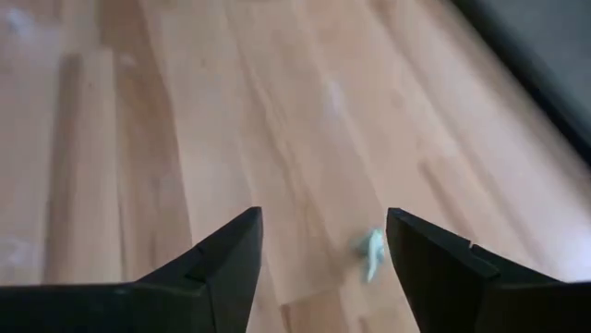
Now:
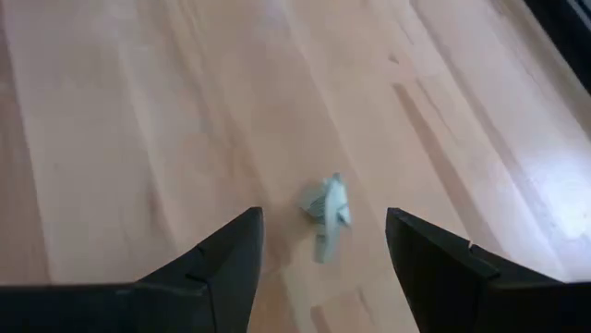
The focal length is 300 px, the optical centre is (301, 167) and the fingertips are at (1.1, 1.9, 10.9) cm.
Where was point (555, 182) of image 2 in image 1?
[571, 258]
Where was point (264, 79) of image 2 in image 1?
[326, 156]
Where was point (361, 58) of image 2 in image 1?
[396, 143]
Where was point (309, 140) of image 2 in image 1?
[358, 200]
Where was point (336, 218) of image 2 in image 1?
[377, 255]
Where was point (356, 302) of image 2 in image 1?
[394, 316]
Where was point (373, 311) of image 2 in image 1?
[404, 323]
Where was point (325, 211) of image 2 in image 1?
[369, 249]
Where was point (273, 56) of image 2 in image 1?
[332, 141]
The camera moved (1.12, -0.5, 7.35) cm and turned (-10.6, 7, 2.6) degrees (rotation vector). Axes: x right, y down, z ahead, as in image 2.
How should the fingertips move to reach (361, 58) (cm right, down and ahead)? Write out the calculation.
Same point in image 1: (396, 143)
Lens distortion: small
With the camera's turn undone = (396, 143) rotated by (10.6, -7, -2.6) degrees = (357, 84)
Parallax in y = 84 - 58 = 26 px
Pixels from centre = 84 - 167 = -83 px
Depth = (focal length * move down - pixels from centre * move ahead) / parallax = (300 * (-0.5) - (-83) * 7.35) / 26 = (-150 - (-610.05)) / 26 = 460.05 / 26 = 17.7 cm
Right of the camera = (x - centre x) * depth / focal length = (361 - 301) * 17.7 / 300 = 3.5 cm
Down from the camera = (y - centre y) * depth / focal length = (58 - 167) * 17.7 / 300 = -6.4 cm
Offset = (right, down, depth) - fingertips = (3.5, -6.4, 17.7) - (1.1, 1.9, 10.9) = (2.4, -8.3, 6.8) cm
Would closing now pinch that exact spot? no
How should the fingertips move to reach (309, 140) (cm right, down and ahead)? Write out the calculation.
Same point in image 1: (358, 200)
Lens distortion: small
With the camera's turn undone = (358, 200) rotated by (10.6, -7, -2.6) degrees = (321, 142)
Parallax in x = 321 - 309 = 12 px
Pixels from centre = 321 - 301 = 20 px
Depth = (focal length * move right - pixels from centre * move ahead) / parallax = (300 * 1.12 - 20 * 7.35) / 12 = (336 - 147) / 12 = 189 / 12 = 15.8 cm
Right of the camera = (x - centre x) * depth / focal length = (309 - 301) * 15.8 / 300 = 0.4 cm
Down from the camera = (y - centre y) * depth / focal length = (140 - 167) * 15.8 / 300 = -1.4 cm
Offset = (right, down, depth) - fingertips = (0.4, -1.4, 15.8) - (1.1, 1.9, 10.9) = (-0.7, -3.3, 4.9) cm
Would closing now pinch that exact spot? no
